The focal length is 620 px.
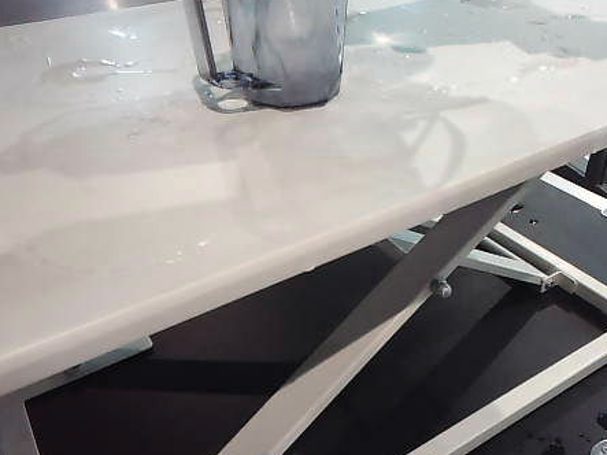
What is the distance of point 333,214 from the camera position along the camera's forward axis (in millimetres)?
289

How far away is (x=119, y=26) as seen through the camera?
0.569m

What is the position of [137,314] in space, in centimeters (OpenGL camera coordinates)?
(-6.3, -3.3, -24.1)

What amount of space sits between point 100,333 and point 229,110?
7.88 inches

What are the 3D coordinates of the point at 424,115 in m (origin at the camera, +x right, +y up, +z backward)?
(0.074, 0.069, -0.379)

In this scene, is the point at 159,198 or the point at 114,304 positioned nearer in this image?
the point at 114,304

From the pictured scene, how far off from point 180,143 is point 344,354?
21.2 centimetres

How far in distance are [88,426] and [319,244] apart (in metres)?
0.420

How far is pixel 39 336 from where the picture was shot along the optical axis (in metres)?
0.230

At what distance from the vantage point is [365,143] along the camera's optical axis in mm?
351

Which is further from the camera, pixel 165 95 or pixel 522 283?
pixel 522 283

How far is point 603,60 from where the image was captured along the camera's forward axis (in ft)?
1.468

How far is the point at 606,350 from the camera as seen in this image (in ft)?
2.020

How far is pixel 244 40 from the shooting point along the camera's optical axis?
37.7 cm

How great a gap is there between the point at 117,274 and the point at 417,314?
48.4 centimetres

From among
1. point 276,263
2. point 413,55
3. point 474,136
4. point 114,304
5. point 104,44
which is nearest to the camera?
point 114,304

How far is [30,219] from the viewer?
0.978ft

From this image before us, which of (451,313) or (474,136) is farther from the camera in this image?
(451,313)

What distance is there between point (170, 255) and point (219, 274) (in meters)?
0.026

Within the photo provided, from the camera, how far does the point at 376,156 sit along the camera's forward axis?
0.336 metres

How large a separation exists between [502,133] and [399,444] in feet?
1.031

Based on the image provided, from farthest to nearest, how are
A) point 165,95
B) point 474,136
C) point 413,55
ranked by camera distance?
1. point 413,55
2. point 165,95
3. point 474,136

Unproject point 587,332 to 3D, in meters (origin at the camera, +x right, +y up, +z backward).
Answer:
(0.304, -0.112, -0.651)
